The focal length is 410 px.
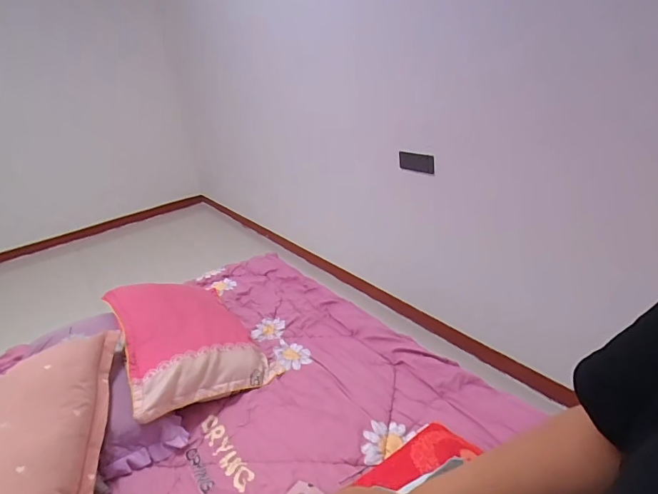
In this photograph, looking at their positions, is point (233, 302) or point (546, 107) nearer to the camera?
point (546, 107)

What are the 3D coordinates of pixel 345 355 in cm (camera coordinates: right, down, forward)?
(4.9, 31.5, 120.3)

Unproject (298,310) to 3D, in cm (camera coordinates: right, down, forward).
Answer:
(-10.4, 22.0, 141.8)

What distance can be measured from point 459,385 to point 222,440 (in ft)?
1.940

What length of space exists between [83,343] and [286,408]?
21.31 inches

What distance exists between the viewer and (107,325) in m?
1.330

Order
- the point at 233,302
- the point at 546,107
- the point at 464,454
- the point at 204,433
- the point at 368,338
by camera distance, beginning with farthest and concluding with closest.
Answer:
the point at 233,302 → the point at 368,338 → the point at 204,433 → the point at 546,107 → the point at 464,454

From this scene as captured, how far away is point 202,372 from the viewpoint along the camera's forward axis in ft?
3.542

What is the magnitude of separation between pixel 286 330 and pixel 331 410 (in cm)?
36.4

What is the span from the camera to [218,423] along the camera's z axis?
104.1cm

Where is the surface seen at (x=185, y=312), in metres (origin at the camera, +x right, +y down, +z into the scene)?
(-0.449, 0.205, 1.293)

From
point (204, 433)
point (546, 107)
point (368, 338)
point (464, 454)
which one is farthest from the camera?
point (368, 338)

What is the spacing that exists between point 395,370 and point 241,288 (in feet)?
2.436

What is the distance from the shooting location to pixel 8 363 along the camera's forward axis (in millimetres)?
1381

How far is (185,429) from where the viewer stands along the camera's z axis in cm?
102.6

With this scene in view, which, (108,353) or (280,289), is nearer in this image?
(108,353)

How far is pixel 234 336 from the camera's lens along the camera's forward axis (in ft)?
4.336

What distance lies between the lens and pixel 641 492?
0.306 meters

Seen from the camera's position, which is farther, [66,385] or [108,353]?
[108,353]

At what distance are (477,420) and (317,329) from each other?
55.4cm

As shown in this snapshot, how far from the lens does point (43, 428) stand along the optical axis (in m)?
0.840

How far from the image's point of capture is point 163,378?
3.354ft

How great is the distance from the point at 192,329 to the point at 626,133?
126.7 cm
